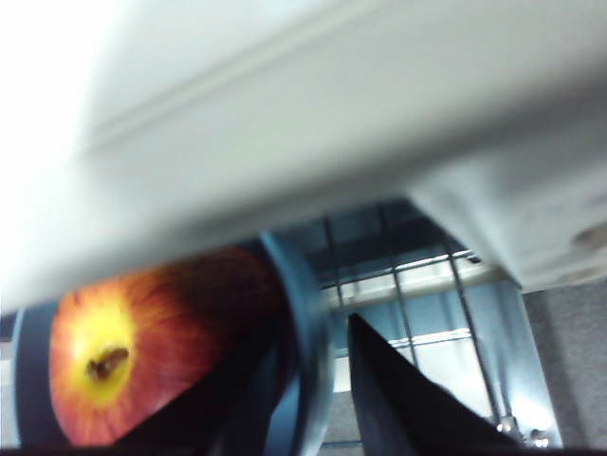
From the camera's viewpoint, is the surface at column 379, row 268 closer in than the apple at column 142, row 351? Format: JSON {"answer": false}
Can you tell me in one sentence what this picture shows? A close-up view shows a red and yellow apple in a blue dish-like container by a metal wire rack, with a large blurry white object across the top and dark gripper fingers at the bottom.
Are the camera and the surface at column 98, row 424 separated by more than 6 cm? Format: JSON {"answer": true}
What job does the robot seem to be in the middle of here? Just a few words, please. Probably moving or placing an apple
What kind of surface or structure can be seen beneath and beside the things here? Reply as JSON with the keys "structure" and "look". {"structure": "wire rack", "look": "thin metal bars forming a grid"}
